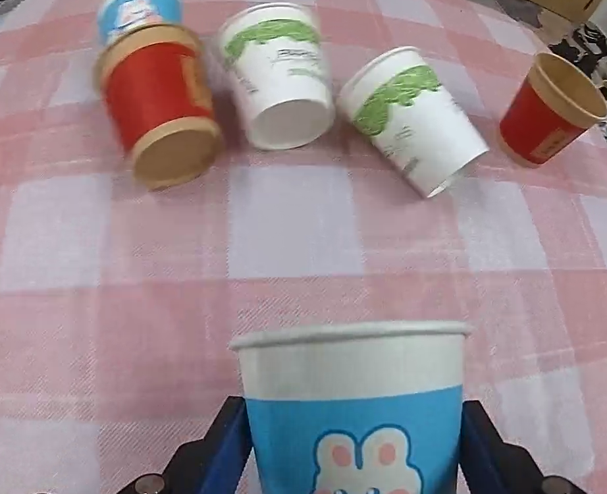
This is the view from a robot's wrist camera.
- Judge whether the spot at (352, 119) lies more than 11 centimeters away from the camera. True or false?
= true
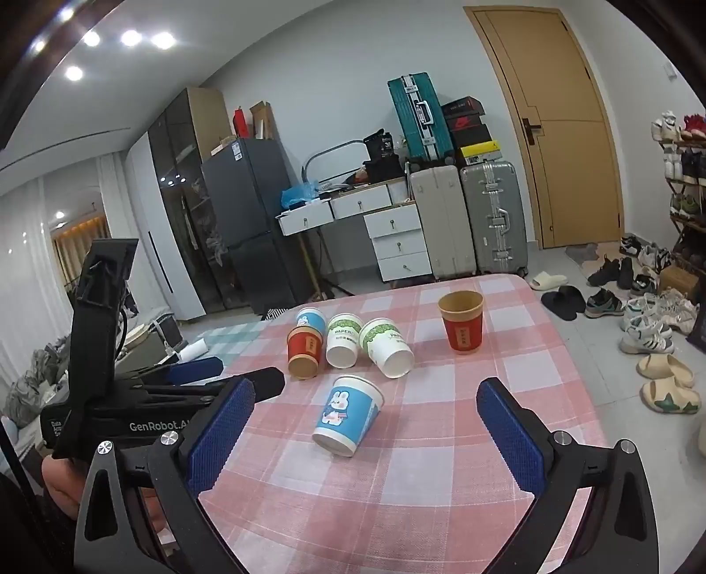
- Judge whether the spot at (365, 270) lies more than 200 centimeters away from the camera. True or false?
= true
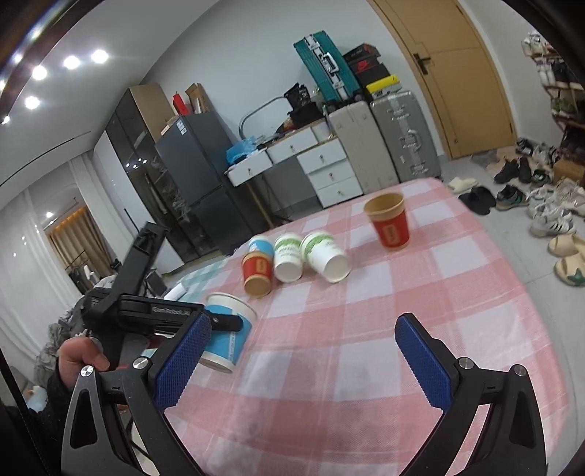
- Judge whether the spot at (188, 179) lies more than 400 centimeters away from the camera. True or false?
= false
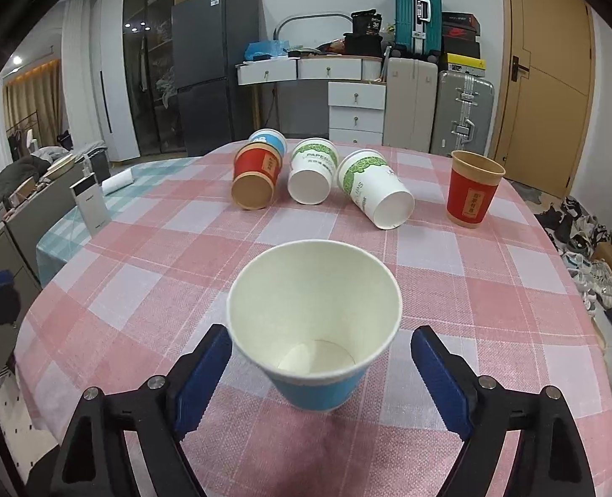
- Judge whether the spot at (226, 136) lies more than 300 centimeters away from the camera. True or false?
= false
